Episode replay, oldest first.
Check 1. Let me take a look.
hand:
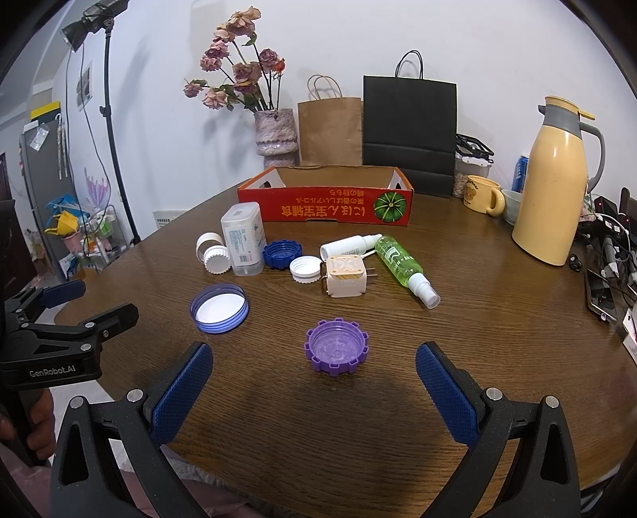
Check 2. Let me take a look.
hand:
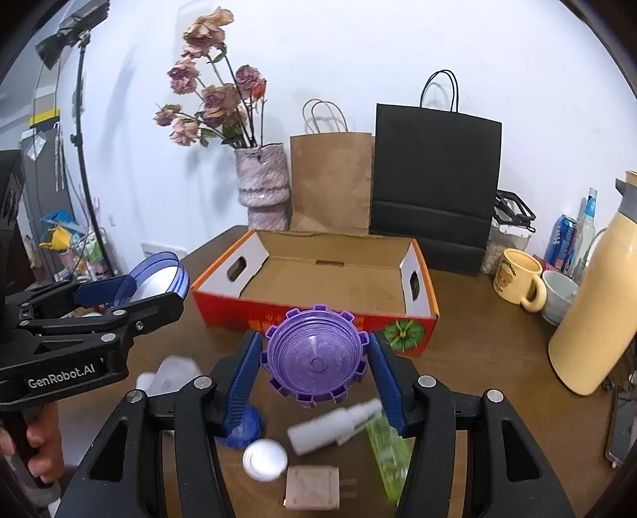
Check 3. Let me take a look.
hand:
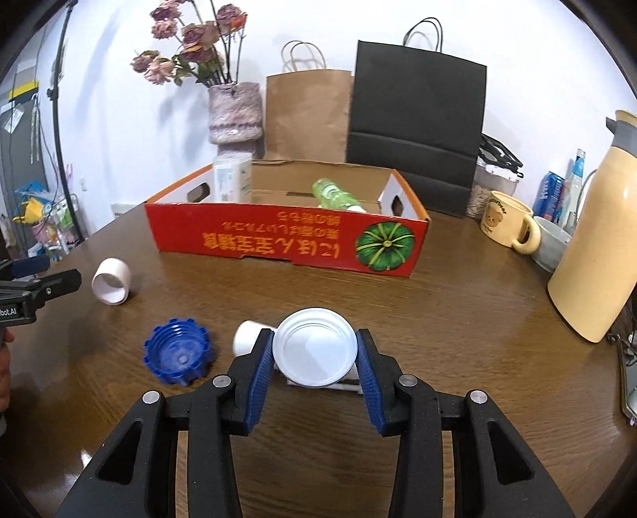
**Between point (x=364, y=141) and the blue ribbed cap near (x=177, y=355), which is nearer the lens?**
the blue ribbed cap near (x=177, y=355)

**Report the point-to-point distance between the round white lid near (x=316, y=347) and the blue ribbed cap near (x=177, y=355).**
11.6cm

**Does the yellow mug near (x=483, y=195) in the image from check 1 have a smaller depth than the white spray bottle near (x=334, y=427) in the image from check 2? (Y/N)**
N

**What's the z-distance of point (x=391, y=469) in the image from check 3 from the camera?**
10.3cm

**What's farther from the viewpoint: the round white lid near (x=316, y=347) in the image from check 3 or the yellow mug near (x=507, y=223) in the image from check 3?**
the yellow mug

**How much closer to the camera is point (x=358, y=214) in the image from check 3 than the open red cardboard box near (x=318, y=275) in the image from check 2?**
24.5cm

